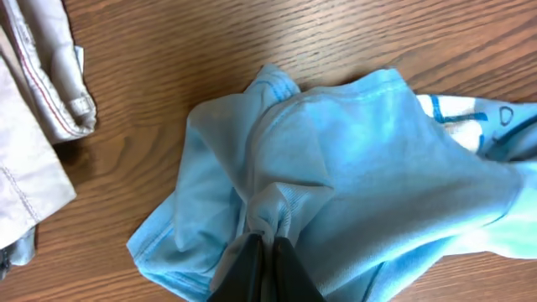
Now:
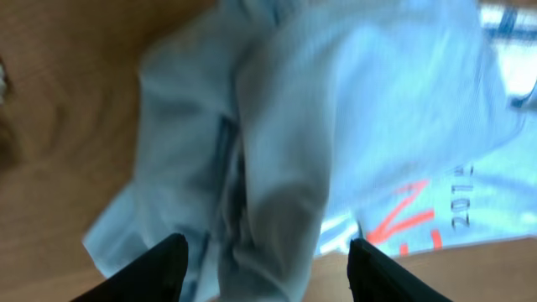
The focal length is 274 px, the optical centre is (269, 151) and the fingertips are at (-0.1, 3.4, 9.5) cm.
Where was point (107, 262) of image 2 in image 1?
[145, 259]
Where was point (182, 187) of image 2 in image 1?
[209, 199]
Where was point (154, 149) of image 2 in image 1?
[191, 170]
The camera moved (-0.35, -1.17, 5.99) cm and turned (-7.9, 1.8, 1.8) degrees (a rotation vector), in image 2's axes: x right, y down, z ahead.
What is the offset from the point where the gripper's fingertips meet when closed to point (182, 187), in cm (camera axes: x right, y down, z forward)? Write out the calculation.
Same point in image 1: (209, 199)
Lens distortion: small
Corrected for the turn = (209, 199) rotated by (7.9, -1.8, -1.8) degrees = (202, 163)
Parallax in y = 163 - 187 = -24 px
Pixels from centre = 163 - 151 = 12 px
Depth = (focal length * move down - pixels from centre * move ahead) / parallax = (274 * (-1.17) - 12 * 5.99) / (-24) = (-320.58 - 71.88) / (-24) = -392.46 / (-24) = 16.4 cm
Right of the camera = (x - centre x) * depth / focal length = (182 - 269) * 16.4 / 274 = -5.2 cm
Down from the camera = (y - centre y) * depth / focal length = (187 - 151) * 16.4 / 274 = 2.2 cm
From the fingertips = (right, down, depth) - fingertips = (-5.2, 2.2, 16.4) - (-0.1, 3.4, 9.5) = (-5.1, -1.2, 6.9) cm
Between the fingers? no
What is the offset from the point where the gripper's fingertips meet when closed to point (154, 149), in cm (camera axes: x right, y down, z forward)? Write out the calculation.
Same point in image 1: (191, 170)
Lens distortion: small
Corrected for the turn = (191, 170) rotated by (7.9, -1.8, -1.8) degrees = (182, 135)
Parallax in x = 182 - 154 = 28 px
Pixels from centre = 182 - 269 = -87 px
Depth = (focal length * move right - pixels from centre * move ahead) / parallax = (274 * (-0.35) - (-87) * 5.99) / 28 = (-95.9 - (-521.13)) / 28 = 425.23 / 28 = 15.2 cm
Right of the camera = (x - centre x) * depth / focal length = (154 - 269) * 15.2 / 274 = -6.4 cm
Down from the camera = (y - centre y) * depth / focal length = (149 - 151) * 15.2 / 274 = -0.1 cm
From the fingertips = (right, down, depth) - fingertips = (-6.4, -0.1, 15.2) - (-0.1, 3.4, 9.5) = (-6.3, -3.5, 5.7) cm
Between the fingers? no
